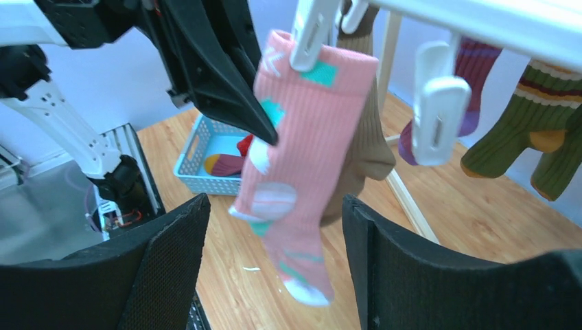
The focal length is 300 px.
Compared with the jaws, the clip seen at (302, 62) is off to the right.
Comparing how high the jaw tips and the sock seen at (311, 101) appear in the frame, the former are lower.
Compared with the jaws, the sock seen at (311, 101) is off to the right.
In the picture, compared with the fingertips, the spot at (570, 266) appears lower.
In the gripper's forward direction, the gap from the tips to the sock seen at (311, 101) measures 0.080 metres.
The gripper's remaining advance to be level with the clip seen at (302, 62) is 0.081 metres.
